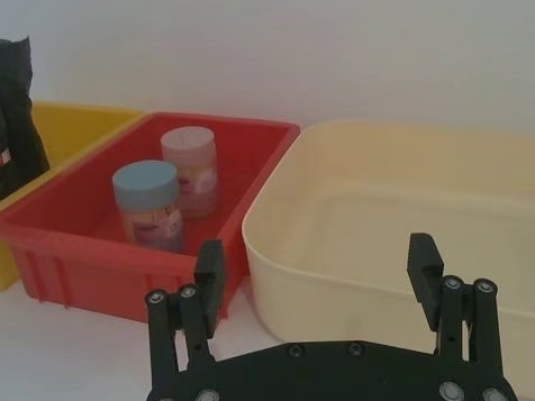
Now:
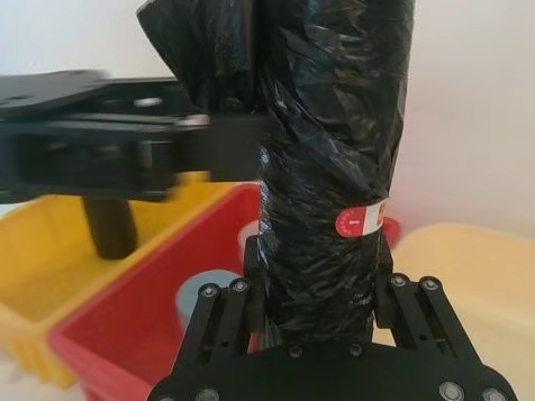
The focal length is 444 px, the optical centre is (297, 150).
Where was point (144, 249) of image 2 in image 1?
[70, 159]
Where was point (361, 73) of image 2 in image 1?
moved
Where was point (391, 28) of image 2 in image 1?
moved
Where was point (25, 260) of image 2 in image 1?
out of view
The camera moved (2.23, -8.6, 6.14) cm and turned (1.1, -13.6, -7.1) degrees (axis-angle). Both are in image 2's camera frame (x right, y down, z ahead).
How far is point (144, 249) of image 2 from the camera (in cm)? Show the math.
In image 1: (70, 159)
Lens distortion: small
With the camera's turn undone = (70, 159) rotated by (-1.1, 13.6, 7.1) degrees = (190, 147)
Disparity in y = 147 - 249 = -102 px
Pixels from centre = 147 - 150 = -3 px
Depth = (focal length · move down - pixels from centre · move ahead) / disparity = (444 · (-8.6) - (-3) · 6.14) / (-102) = (-3818.4 - (-18.42)) / (-102) = -3799.98 / (-102) = 37.3 cm
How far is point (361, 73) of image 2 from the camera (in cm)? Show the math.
In image 1: it moved, so can't triangulate
Estimated depth ≈ 11.7 cm
